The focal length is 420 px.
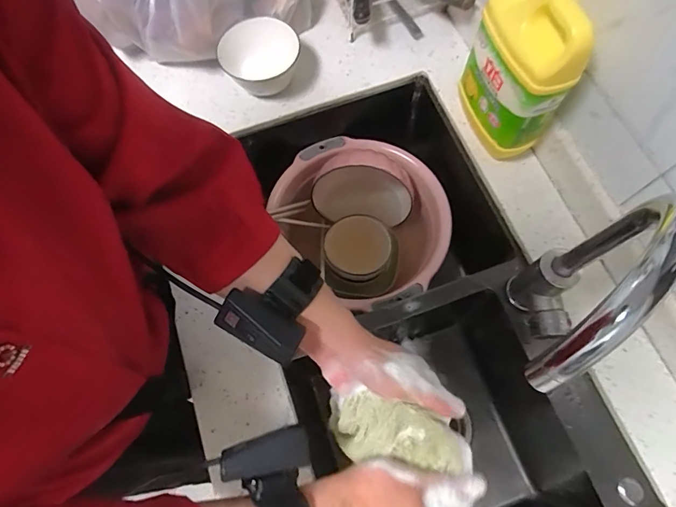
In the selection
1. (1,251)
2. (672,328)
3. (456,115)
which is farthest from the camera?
(456,115)

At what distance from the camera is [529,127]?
54.1cm

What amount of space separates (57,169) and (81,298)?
0.259 feet

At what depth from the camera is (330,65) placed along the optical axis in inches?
27.67

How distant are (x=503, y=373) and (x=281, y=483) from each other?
43.4cm

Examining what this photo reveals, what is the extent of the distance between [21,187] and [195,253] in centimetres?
13.2

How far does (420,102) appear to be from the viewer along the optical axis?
0.752m

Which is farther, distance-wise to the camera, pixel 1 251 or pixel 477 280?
pixel 477 280

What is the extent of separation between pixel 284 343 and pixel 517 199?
0.436 meters

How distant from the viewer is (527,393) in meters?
0.599

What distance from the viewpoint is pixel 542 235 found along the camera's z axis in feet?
1.915

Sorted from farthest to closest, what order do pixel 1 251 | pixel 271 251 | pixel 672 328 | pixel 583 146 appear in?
pixel 583 146 → pixel 672 328 → pixel 271 251 → pixel 1 251

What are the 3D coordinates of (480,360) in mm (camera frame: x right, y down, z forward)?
(234, 175, 687)

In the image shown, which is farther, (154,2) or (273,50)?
(273,50)

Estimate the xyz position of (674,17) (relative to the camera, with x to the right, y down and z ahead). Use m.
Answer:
(0.316, -0.222, 0.394)

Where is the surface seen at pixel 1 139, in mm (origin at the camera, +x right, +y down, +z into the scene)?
(-156, -53, 194)

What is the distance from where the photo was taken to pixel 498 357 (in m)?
0.655

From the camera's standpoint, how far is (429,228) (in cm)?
75.4

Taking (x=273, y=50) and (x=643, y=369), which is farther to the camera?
(x=273, y=50)

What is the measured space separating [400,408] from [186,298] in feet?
1.120

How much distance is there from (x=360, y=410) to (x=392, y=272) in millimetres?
432

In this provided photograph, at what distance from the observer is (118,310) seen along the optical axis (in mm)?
290

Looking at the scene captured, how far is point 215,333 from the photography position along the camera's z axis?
0.549m
